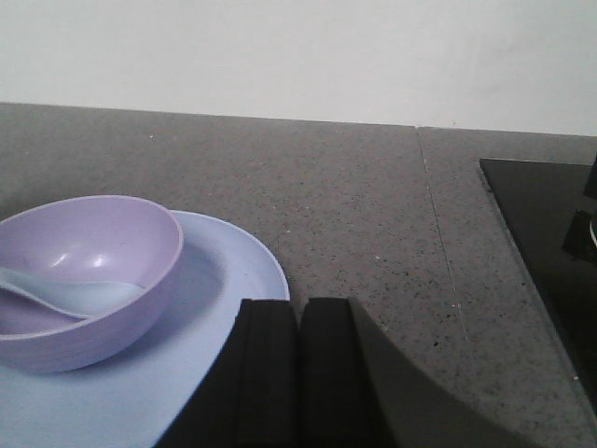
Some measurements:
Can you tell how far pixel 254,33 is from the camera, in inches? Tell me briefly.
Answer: About 23.1 inches.
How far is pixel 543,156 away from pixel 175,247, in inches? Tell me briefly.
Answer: That's roughly 17.9 inches.
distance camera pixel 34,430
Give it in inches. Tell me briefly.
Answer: I'd estimate 9.3 inches.
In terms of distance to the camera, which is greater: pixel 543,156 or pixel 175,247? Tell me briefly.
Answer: Pixel 543,156 is deeper.
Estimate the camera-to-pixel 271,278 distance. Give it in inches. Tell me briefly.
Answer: I'd say 12.5 inches.
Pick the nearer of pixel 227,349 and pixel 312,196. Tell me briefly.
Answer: That would be pixel 227,349.
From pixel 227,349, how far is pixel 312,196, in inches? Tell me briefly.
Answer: roughly 14.6 inches
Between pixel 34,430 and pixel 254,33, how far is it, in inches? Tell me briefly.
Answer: Estimated: 19.4 inches.
